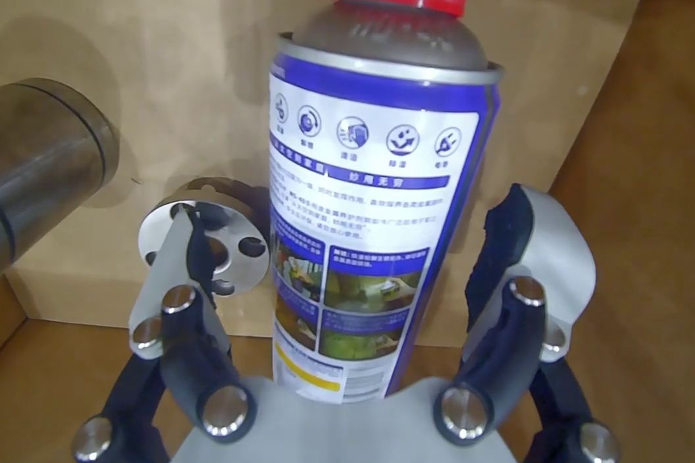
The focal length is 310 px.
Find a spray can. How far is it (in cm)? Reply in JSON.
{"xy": [384, 100], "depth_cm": 6.2}
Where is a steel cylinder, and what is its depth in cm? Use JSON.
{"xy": [30, 148], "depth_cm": 9.1}
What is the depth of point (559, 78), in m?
0.122
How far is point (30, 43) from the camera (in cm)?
10.6
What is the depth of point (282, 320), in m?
0.110
